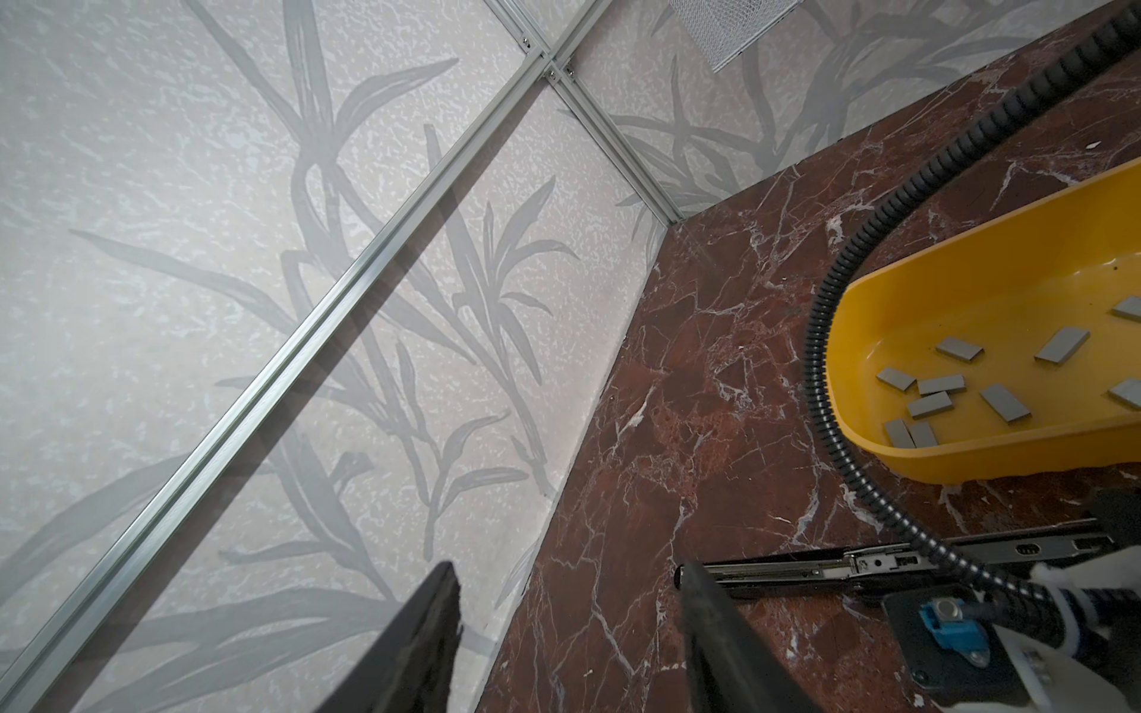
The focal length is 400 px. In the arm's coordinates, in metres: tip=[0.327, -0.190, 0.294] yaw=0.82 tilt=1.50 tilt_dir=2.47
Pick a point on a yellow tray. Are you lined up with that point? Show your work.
Yellow tray: pixel (988, 272)
Where the gripper would land if it went straight down: below the picture
Error right in the picture: about 0.211 m
Error up in the picture: about 0.238 m
Picture right, in the arm's axes = (cos(yaw), sin(yaw)) = (cos(0.82), sin(0.82)) = (0.682, 0.731)
Picture up, in the arm's axes = (-sin(yaw), cos(yaw)) = (-0.731, 0.682)
Move = error right * picture right + error up * picture up = 0.211 * (0.682, 0.731) + 0.238 * (-0.731, 0.682) = (-0.030, 0.317) m
Goal = tip + move = (0.327, -0.190) + (-0.030, 0.317) = (0.297, 0.127) m
Length of the move = sqrt((-0.030)^2 + 0.317^2) = 0.318 m
Lined up (within 0.02 m)? 0.318 >= 0.02, so no
